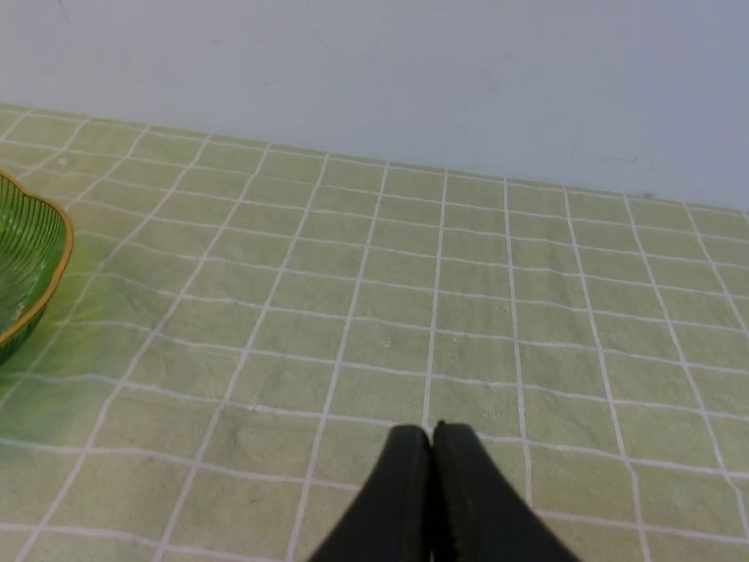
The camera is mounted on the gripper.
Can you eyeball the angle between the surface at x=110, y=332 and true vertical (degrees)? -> 90°
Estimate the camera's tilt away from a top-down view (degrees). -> 56°
